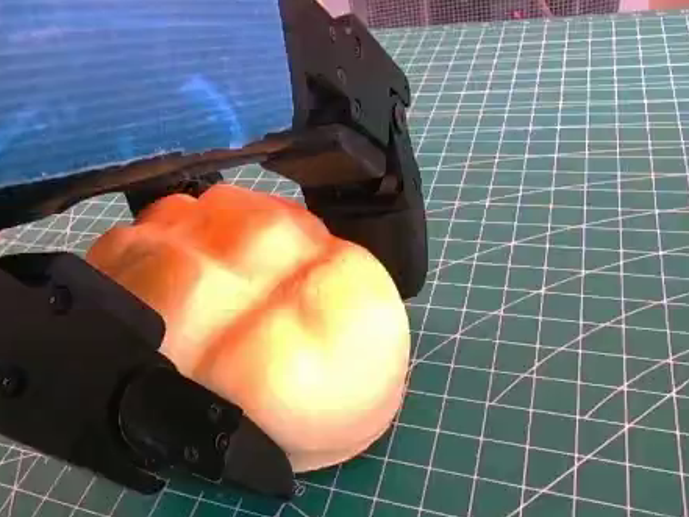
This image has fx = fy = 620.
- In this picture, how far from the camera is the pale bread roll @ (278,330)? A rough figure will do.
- Depth: 0.12 meters.
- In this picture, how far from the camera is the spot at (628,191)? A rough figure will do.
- Depth: 0.20 meters.
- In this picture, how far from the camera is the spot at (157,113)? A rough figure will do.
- Depth: 0.07 meters.
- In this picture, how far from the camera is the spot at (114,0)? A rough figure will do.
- Depth: 0.06 meters.
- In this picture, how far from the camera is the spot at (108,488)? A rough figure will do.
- Depth: 0.14 meters.
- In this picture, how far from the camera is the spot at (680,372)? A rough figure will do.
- Depth: 0.15 meters.
